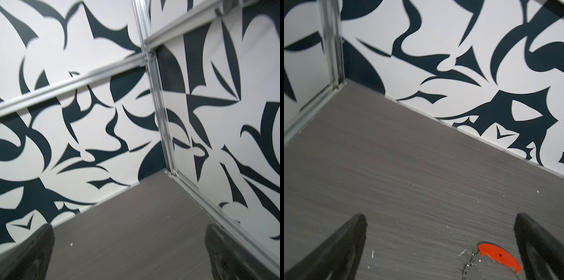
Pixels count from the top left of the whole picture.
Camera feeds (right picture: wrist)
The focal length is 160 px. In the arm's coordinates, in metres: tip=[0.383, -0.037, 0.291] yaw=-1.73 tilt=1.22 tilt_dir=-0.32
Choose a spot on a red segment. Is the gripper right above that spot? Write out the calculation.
Red segment: pixel (499, 257)
Spot straight below the gripper: (380, 262)
Offset right in the image ≈ 0.268 m
Offset up in the image ≈ 0.015 m
Image right, in the arm's axes = (cos(yaw), sin(yaw)) = (cos(-1.73), sin(-1.73)) = (-0.159, -0.987)
Image up, in the arm's axes = (-sin(yaw), cos(yaw)) = (0.987, -0.159)
Move = offset right * image right + offset up * image up = 0.268 * (-0.159, -0.987) + 0.015 * (0.987, -0.159) = (-0.028, -0.267) m
Target = tip + move = (0.383, -0.037) + (-0.028, -0.267) = (0.355, -0.304) m
Distance to move = sqrt((-0.028)^2 + (-0.267)^2) = 0.268 m
Lined up (within 0.02 m)? 0.268 >= 0.02, so no
